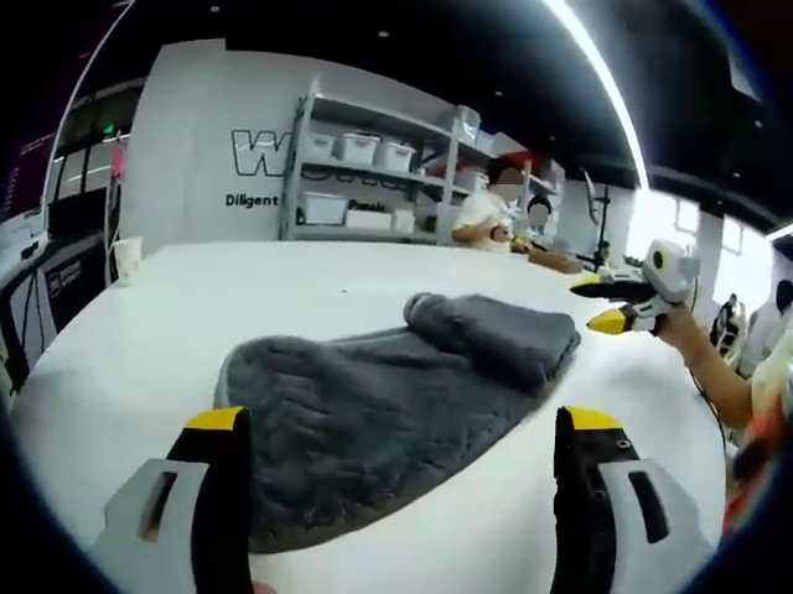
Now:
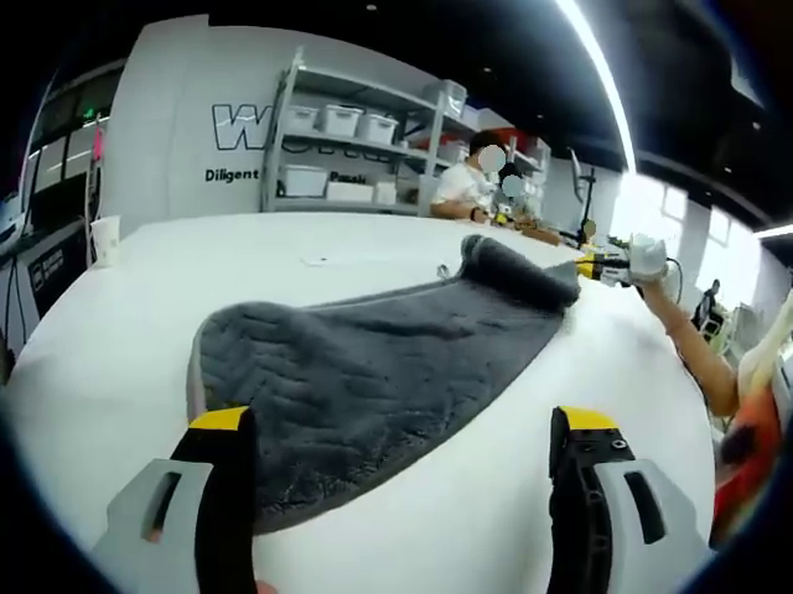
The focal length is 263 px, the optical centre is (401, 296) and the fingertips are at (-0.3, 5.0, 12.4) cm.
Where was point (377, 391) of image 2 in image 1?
[397, 423]
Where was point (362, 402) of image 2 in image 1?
[383, 434]
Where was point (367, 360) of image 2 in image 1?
[388, 393]
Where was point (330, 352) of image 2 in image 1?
[353, 385]
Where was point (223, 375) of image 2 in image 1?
[249, 405]
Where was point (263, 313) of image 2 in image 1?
[288, 347]
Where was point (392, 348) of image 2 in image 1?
[412, 381]
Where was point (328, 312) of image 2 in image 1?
[352, 346]
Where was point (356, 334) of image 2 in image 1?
[378, 368]
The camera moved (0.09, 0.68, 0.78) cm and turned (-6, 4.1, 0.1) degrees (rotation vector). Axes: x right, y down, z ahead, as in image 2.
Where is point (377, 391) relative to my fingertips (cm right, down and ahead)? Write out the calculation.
In image 1: (397, 423)
Lens distortion: small
With the camera's turn undone = (397, 423) rotated by (6, -4.1, -0.1) degrees = (379, 391)
Shift in x = 379 - 377 = 2 px, too small to triangulate
Depth ~ 15.3 cm
Right of the camera ~ -1.5 cm
Down from the camera ~ 5.8 cm
From the fingertips = (right, down, depth) - fingertips = (-1.5, 5.8, 15.3) - (-0.3, 5.0, 12.4) = (-1.2, 0.8, 2.9) cm
If I closed now, would that point be between the fingertips? no
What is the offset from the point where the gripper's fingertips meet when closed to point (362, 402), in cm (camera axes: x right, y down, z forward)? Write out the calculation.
In image 1: (383, 434)
Lens distortion: small
With the camera's turn undone = (383, 434) rotated by (6, -4.1, -0.1) degrees = (365, 401)
Shift in x = 365 - 362 = 3 px, too small to triangulate
Depth ~ 14.2 cm
Right of the camera ~ -2.3 cm
Down from the camera ~ 6.1 cm
From the fingertips = (right, down, depth) - fingertips = (-2.3, 6.1, 14.2) - (-0.3, 5.0, 12.4) = (-2.0, 1.1, 1.8) cm
If I closed now, would that point be between the fingertips? no
